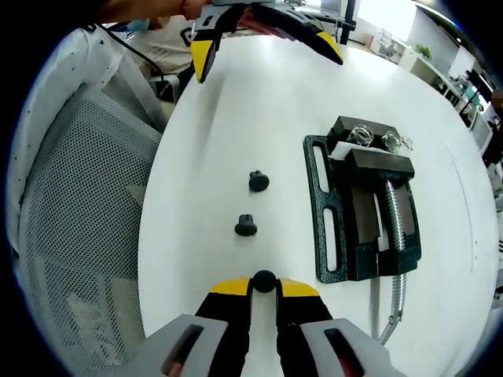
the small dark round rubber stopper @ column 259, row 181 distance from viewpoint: 5.8 inches
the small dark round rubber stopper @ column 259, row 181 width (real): 0.7 inches
